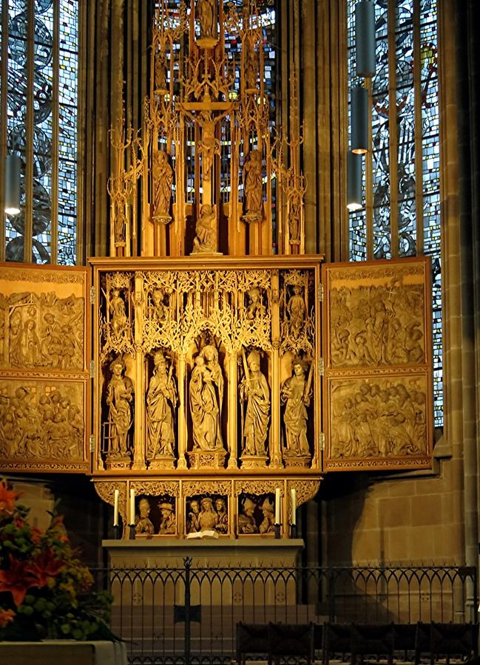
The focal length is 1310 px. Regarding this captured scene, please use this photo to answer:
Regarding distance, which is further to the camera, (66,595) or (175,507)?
(175,507)

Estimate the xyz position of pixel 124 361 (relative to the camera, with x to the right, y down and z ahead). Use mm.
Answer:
(-1582, 400, 17984)

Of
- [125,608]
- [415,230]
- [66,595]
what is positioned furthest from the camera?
[415,230]

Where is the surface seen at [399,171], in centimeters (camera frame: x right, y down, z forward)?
(241, -245, 1986)

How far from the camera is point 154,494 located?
17469mm

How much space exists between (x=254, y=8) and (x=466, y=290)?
563cm

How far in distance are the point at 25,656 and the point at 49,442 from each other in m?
13.8

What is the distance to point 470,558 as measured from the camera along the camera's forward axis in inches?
677

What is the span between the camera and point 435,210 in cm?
1938

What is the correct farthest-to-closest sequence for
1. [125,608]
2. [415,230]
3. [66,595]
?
[415,230] > [125,608] > [66,595]

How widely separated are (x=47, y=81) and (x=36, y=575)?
56.7ft

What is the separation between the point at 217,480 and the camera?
1748cm

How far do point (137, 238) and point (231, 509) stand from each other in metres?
4.86

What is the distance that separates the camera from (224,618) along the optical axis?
16.2 m

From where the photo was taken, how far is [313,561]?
63.9 feet

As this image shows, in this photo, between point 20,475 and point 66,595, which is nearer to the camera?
point 66,595

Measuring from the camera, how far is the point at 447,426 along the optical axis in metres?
18.0

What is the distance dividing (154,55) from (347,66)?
334 centimetres

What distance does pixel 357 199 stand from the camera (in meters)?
18.5

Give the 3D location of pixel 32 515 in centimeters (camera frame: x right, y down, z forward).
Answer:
(-294, 260, 1862)

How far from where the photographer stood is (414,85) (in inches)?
783

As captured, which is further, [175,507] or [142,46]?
[142,46]

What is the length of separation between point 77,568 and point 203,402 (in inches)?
526
